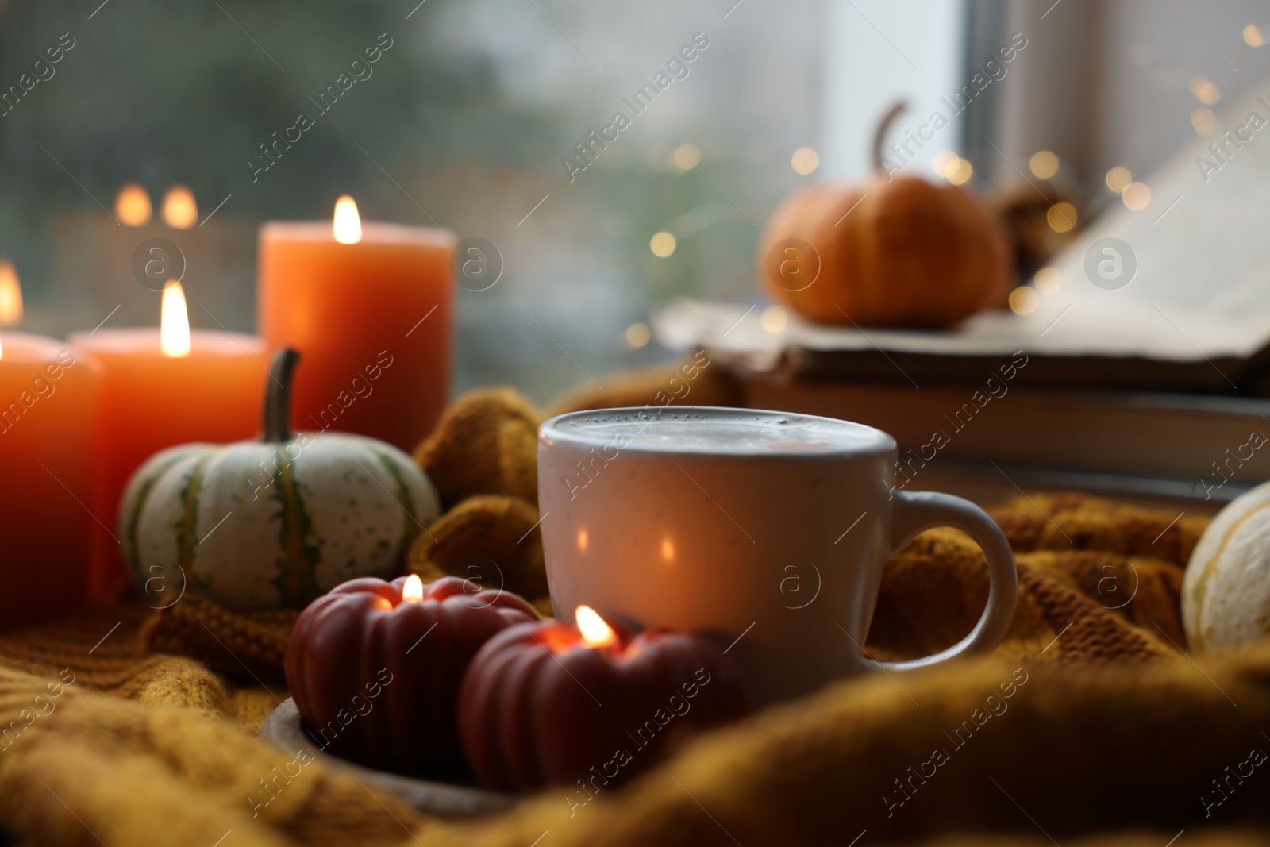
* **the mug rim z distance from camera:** 38cm
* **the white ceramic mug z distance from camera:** 38cm
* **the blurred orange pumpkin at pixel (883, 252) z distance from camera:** 73cm
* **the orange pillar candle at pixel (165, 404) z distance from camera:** 55cm
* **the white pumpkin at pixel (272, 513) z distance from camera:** 48cm
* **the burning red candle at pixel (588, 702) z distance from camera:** 35cm
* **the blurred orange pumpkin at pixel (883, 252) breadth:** 10cm
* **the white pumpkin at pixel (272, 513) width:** 9cm
